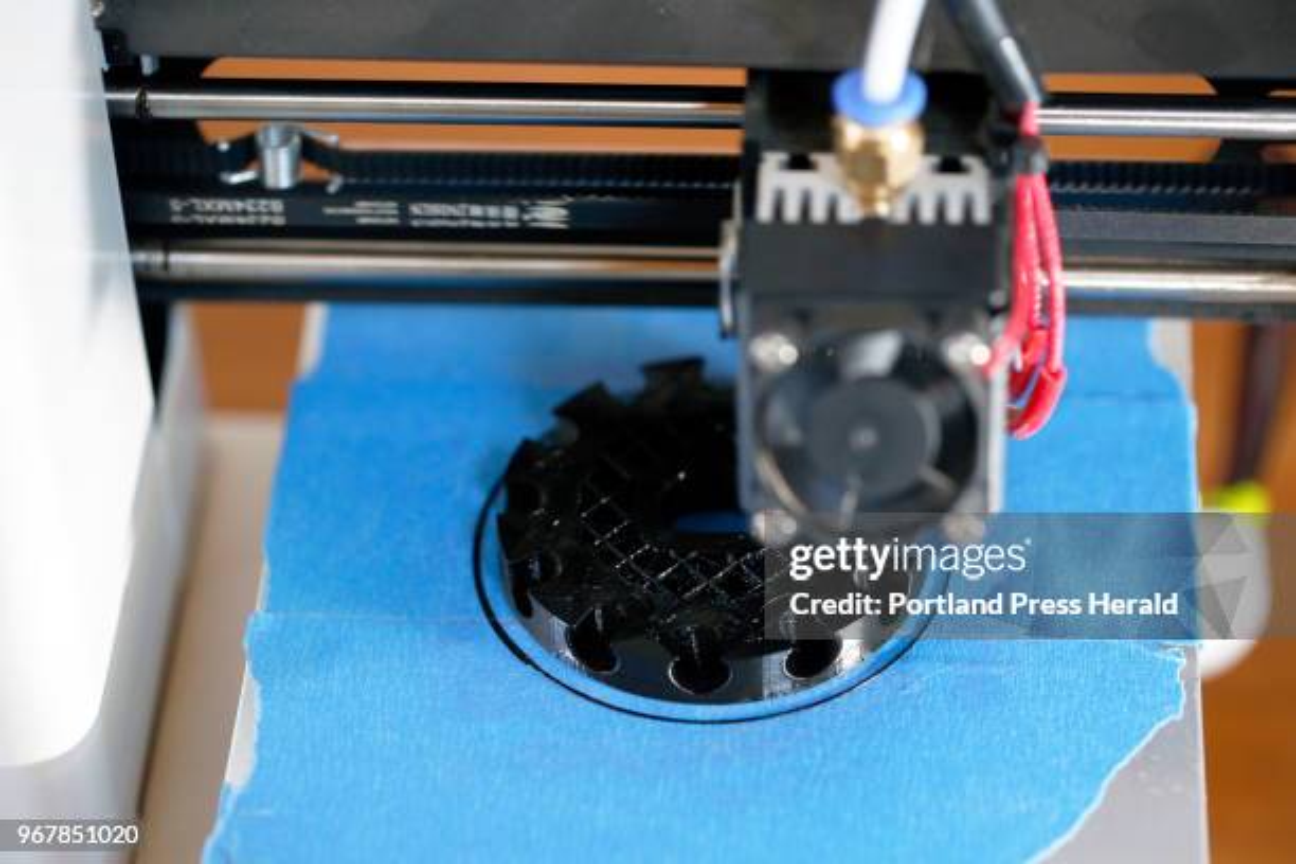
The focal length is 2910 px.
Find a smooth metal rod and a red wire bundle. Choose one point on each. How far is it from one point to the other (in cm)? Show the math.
Smooth metal rod: pixel (420, 111), depth ~ 42.2 cm
Red wire bundle: pixel (1034, 306), depth ~ 39.4 cm
Difference across the image ~ 9.0 cm
Depth difference = 42.2 - 39.4 = 2.8 cm
Total distance = sqrt(difference across the image**2 + depth difference**2) = sqrt(9.0**2 + 2.8**2) = 9.4 cm
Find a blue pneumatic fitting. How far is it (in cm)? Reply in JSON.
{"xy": [879, 109], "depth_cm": 36.8}
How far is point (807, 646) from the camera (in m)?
0.42
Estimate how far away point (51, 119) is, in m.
0.39
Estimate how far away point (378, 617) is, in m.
0.44
